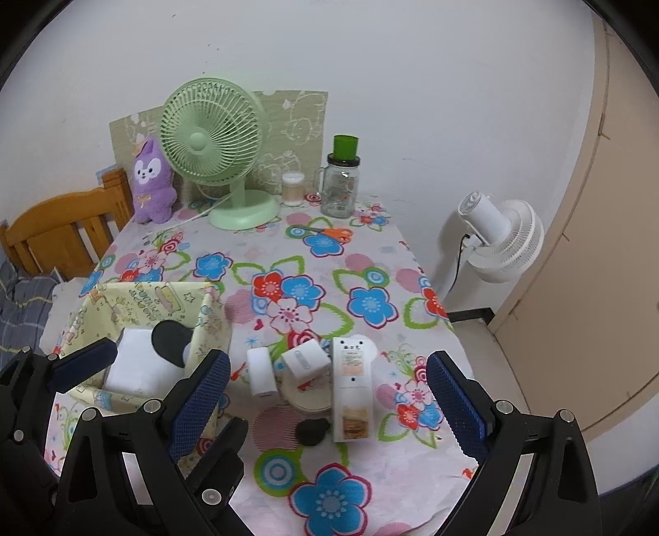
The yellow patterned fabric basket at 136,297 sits twenty-six centimetres from the camera.
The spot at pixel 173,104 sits thirty centimetres from the camera.
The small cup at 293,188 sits fifty-seven centimetres from the camera.
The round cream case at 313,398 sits twenty-seven centimetres from the camera.
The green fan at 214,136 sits thirty-four centimetres from the camera.
